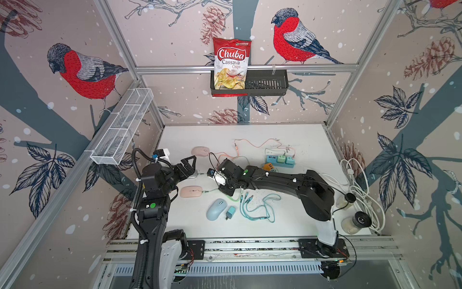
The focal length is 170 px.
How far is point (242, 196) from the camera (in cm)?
89.8
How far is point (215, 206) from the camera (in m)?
0.84
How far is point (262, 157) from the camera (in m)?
1.07
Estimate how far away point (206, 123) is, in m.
1.27
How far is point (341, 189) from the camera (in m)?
0.90
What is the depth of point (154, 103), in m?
1.13
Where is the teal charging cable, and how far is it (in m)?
(260, 213), 0.851 m
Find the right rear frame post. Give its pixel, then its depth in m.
(336, 106), 1.143 m
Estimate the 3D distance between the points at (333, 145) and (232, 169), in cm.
79.0
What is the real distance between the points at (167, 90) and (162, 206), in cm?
78.0
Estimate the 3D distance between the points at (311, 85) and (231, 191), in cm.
78.9
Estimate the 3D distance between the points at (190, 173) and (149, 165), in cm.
15.0
